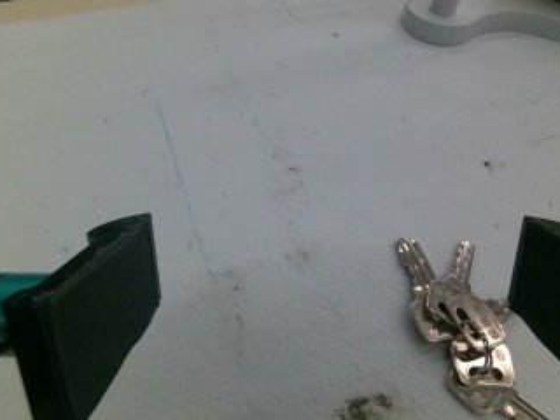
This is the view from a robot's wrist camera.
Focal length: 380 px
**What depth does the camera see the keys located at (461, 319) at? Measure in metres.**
About 0.156 metres from the camera.

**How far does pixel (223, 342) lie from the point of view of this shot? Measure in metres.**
Around 0.161 metres.

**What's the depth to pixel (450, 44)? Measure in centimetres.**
Roughly 28.9 centimetres.

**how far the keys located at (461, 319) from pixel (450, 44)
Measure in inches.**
About 8.9 inches.

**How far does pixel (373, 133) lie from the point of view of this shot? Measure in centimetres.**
It's 23.4 centimetres away.

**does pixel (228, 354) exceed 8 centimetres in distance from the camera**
Yes.

